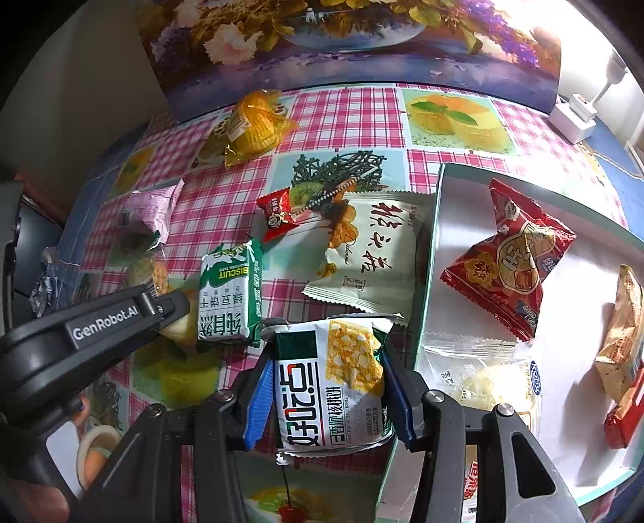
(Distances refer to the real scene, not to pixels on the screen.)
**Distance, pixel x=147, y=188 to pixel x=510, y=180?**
0.400 m

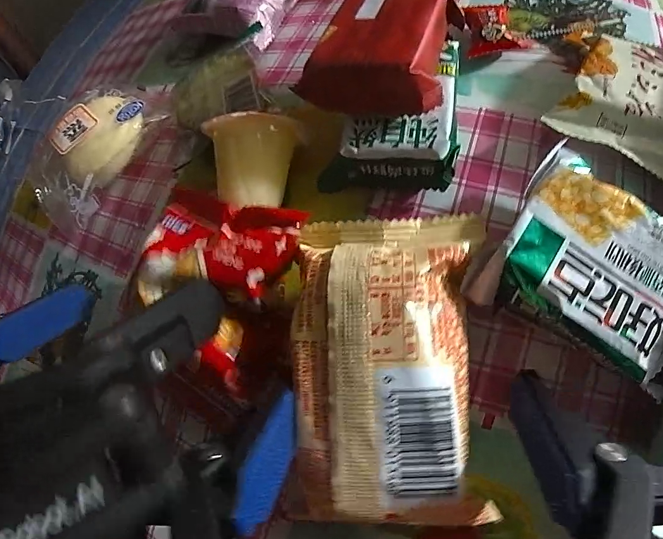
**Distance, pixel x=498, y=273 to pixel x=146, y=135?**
0.213 m

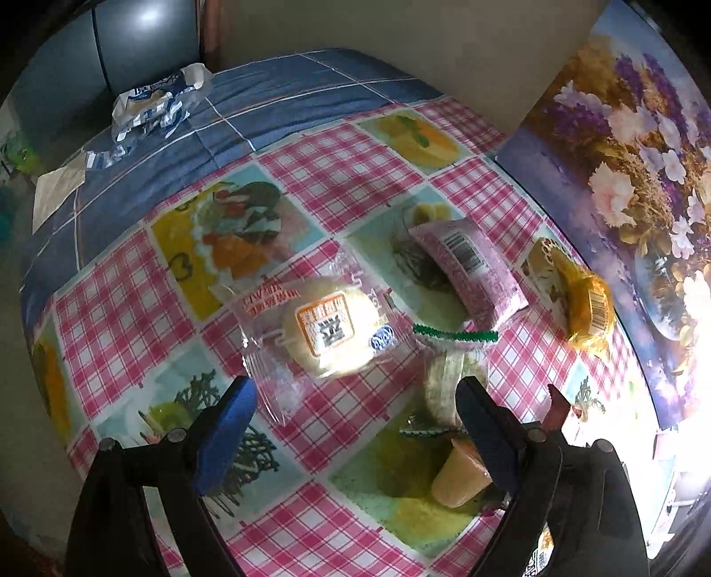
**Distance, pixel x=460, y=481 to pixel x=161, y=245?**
0.279 m

